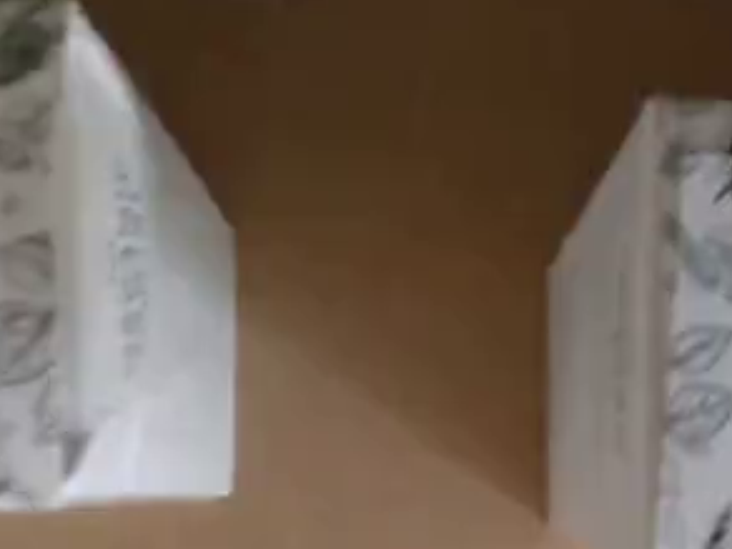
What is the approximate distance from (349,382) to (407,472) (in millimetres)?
26

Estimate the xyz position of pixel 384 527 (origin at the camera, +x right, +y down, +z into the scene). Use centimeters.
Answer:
(0.4, 6.2, 36.9)

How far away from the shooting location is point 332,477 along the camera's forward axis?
37.0cm

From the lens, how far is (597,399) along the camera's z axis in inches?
9.82

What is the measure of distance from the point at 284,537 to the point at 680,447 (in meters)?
0.20

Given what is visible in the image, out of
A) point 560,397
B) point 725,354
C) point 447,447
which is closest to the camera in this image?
point 725,354

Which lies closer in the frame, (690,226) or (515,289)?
(690,226)

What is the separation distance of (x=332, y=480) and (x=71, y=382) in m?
0.19

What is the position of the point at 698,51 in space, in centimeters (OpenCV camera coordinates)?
(8.4, -5.6, 38.0)

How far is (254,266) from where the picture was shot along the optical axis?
376 millimetres

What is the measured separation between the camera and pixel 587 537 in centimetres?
26.5

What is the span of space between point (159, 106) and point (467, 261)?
0.278 ft

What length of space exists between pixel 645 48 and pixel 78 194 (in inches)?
8.62

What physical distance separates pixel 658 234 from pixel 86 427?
0.250ft

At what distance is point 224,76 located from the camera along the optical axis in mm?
381

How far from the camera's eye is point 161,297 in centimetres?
24.1

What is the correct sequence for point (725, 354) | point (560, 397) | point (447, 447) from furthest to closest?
point (447, 447), point (560, 397), point (725, 354)

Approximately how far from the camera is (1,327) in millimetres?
189

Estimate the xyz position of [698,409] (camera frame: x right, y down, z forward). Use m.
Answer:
(0.041, 0.017, 0.184)

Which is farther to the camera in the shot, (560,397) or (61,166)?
(560,397)

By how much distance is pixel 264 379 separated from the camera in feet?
1.23

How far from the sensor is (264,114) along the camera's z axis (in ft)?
1.25
